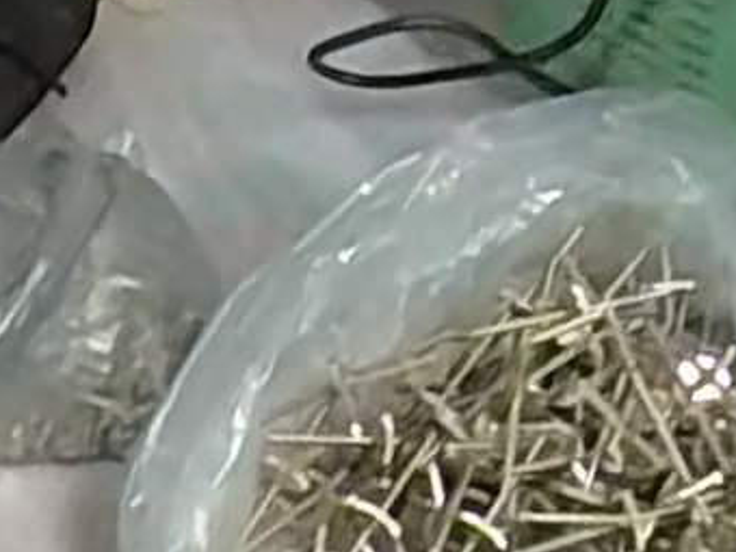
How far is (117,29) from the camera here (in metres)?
0.60

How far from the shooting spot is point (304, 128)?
57.7 cm

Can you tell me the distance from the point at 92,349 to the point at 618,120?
0.16 metres

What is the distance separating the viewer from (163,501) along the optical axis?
0.39m

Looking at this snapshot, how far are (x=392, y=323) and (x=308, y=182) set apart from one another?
0.418ft

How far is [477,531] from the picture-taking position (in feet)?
1.27

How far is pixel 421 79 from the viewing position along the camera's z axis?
56.2 cm

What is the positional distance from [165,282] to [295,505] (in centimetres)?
9.1

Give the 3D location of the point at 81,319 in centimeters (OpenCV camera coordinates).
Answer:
(-8.0, 1.2, 44.6)

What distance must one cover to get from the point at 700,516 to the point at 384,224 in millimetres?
119

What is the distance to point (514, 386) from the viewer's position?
0.41m

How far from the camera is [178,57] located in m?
0.60

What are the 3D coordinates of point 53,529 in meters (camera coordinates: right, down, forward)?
(-0.083, 0.067, 0.426)

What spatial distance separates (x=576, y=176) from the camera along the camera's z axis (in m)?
0.45

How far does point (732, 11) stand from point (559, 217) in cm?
9.5

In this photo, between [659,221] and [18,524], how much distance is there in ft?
0.64

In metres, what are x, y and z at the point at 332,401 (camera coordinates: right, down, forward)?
(-0.009, 0.033, 0.423)

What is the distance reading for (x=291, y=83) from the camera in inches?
23.40
